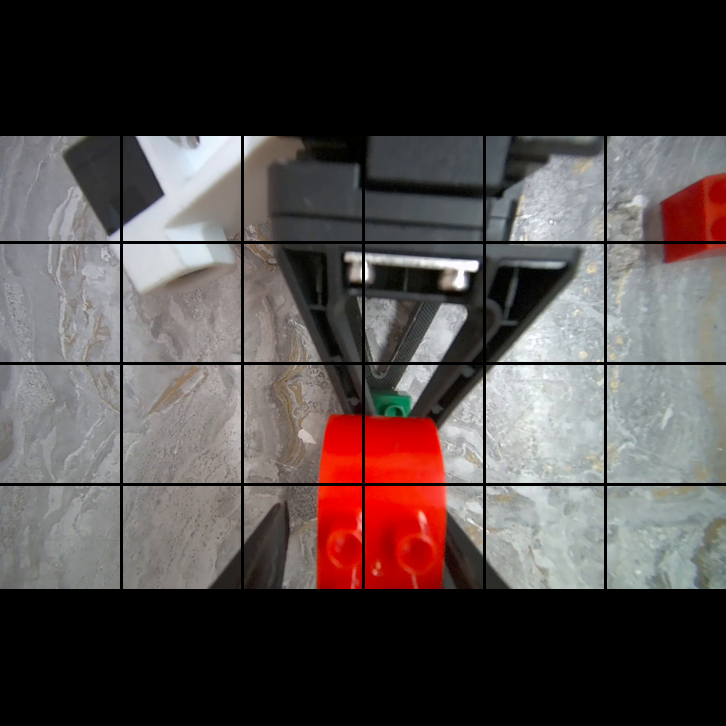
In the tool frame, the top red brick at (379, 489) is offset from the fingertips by 0.6 cm right, 2.9 cm up and 1.4 cm back.
